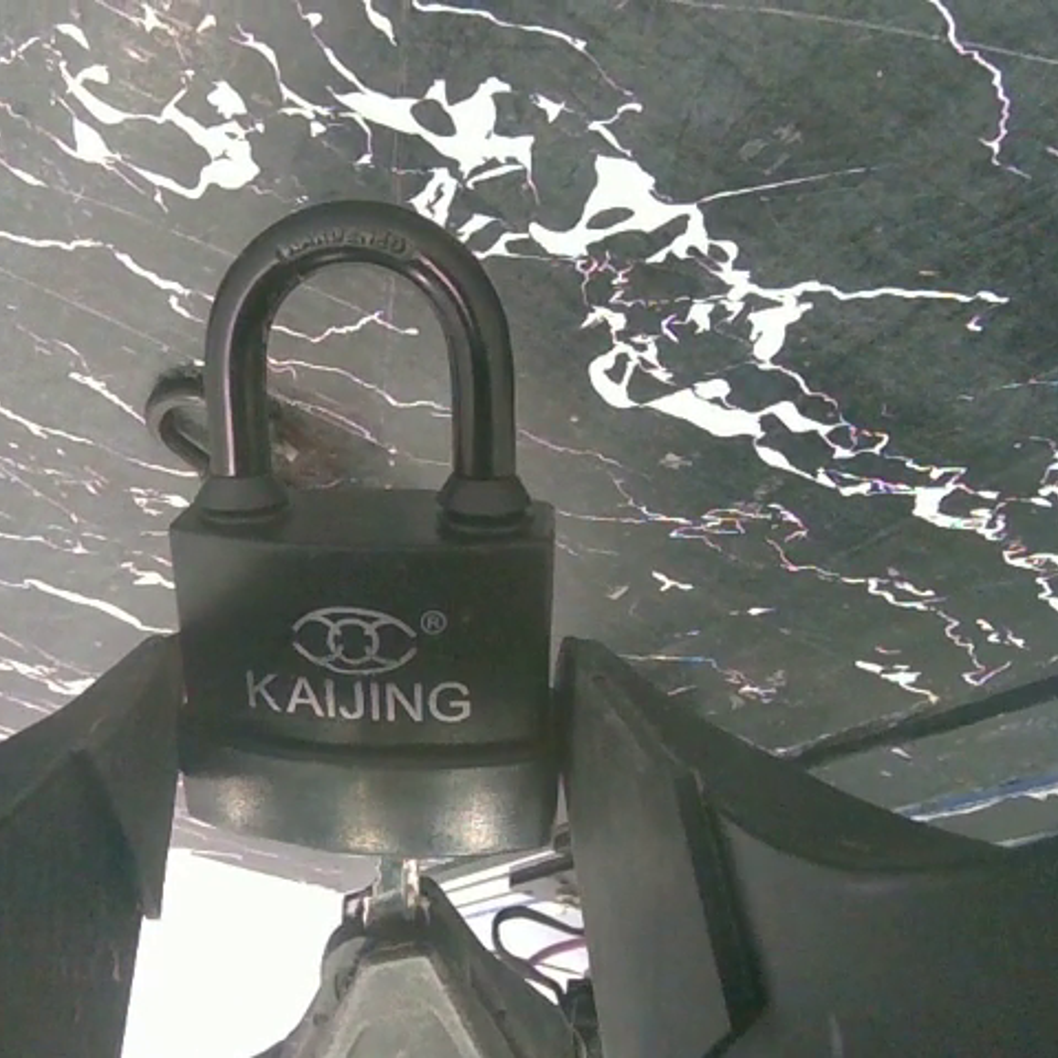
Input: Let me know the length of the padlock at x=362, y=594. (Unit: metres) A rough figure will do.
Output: 0.09 metres
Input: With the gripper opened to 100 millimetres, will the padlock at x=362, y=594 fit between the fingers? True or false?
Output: true
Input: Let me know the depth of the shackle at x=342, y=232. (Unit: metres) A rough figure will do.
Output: 0.11 metres
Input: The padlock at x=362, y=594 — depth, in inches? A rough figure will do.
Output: 5 inches
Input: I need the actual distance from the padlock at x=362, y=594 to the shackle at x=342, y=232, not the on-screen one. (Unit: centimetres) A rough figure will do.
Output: 5 centimetres
